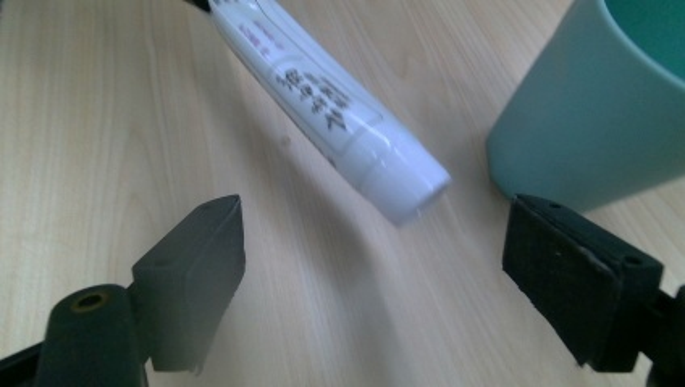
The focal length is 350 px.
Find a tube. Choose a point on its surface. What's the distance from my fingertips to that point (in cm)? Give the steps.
Where the fingertips would meet: pixel (369, 220), depth: about 11.2 cm
Tube: pixel (356, 133), depth: about 11.9 cm
Forward = object depth - fingertip depth = 11.9 - 11.2 = 0.7 cm
Right of the fingertips: about -0.4 cm
Down from the fingertips: about -2.9 cm
Total distance = sqrt(forward^2 + right^2 + down^2) = sqrt(0.7^2 + (-0.4)^2 + (-2.9)^2) = 3.0 cm
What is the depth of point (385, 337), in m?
0.161
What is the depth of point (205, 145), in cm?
19.4
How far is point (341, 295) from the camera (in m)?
0.167
